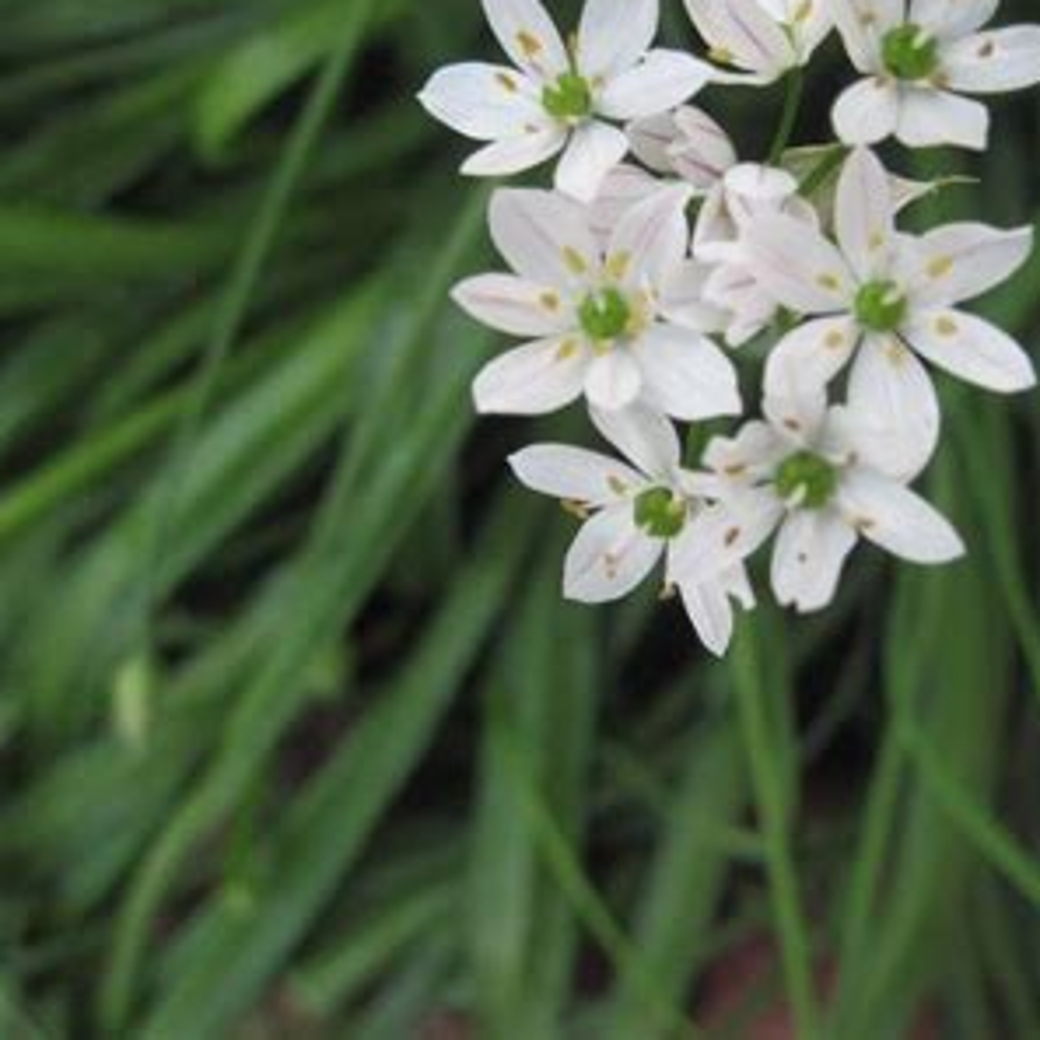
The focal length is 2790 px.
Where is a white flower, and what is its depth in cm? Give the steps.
Pixel: (887, 306)
Edges: (768, 215), (1017, 390)
Size in the image = √((1017 − 768)² + (390 − 215)²) = 304 px
Real size ≈ 2.0 cm
Distance from the camera = focal length × real size / size in the image = 2790 × 2.0 / 304 = 18.4 cm
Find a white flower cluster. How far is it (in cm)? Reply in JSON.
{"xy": [744, 260], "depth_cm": 17.6}
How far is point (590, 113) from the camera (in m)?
0.189
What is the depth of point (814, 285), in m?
0.180
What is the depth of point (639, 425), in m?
0.188
